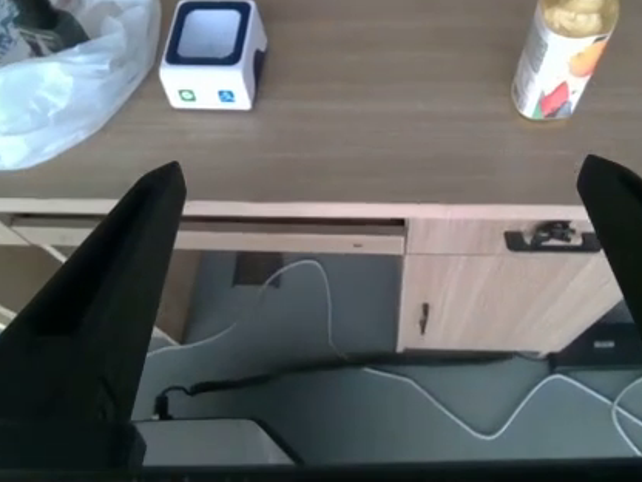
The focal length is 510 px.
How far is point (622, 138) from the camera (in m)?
0.54
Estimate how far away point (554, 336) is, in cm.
93.6
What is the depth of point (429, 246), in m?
0.62
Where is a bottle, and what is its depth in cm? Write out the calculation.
Pixel: (565, 33)
Edges: (533, 19), (607, 42)
Span in the image = √((607 − 533)² + (42 − 19)²) = 77 px
True span ≈ 6.6 cm
Depth = focal length × true span / span in the image = 510 × 6.6 / 77 = 43.7 cm
